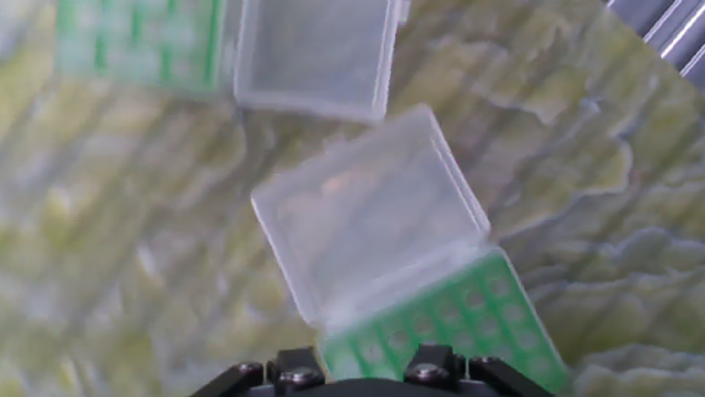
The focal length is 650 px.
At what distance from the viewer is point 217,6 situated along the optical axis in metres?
0.360

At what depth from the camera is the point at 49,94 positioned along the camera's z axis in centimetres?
49.9

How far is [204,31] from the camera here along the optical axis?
0.361 metres

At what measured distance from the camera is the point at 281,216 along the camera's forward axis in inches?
20.16

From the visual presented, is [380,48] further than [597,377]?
No

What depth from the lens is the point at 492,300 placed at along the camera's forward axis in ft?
1.257

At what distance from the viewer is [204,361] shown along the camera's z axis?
0.531m

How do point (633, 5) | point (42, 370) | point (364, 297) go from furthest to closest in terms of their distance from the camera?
1. point (42, 370)
2. point (633, 5)
3. point (364, 297)

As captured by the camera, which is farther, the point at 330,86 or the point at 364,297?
the point at 330,86

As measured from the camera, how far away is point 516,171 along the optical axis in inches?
19.99

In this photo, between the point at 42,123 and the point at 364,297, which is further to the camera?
the point at 42,123

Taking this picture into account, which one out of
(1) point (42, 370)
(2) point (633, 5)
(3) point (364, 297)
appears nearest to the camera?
(3) point (364, 297)

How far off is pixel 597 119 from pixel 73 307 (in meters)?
0.434

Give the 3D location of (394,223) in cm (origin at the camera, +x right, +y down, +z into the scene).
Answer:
(3.3, 2.0, 51.3)

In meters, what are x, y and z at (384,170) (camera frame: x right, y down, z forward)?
(0.025, -0.022, 0.506)

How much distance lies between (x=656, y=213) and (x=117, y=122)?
1.392 feet

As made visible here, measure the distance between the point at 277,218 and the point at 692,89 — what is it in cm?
33.8

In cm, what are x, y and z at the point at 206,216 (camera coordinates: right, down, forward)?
(-11.3, 1.4, 51.3)

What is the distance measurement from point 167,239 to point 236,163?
81 millimetres

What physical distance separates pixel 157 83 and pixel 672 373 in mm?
455

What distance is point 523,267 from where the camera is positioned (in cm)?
51.9

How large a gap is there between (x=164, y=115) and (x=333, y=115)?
12.8 centimetres

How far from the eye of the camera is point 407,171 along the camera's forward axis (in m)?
0.506
